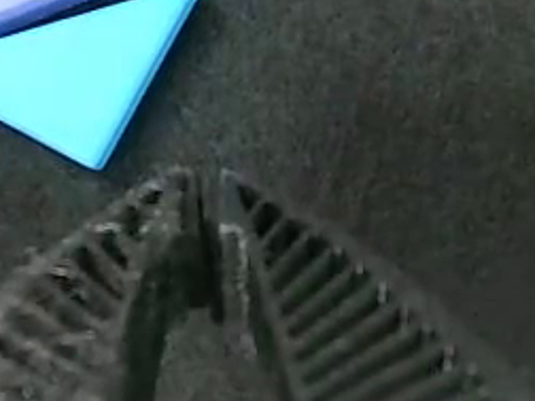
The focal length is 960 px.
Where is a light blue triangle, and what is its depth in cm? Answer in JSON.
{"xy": [68, 73], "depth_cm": 16.1}
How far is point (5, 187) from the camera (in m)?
0.17
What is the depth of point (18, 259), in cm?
16.3
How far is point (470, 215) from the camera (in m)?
0.16
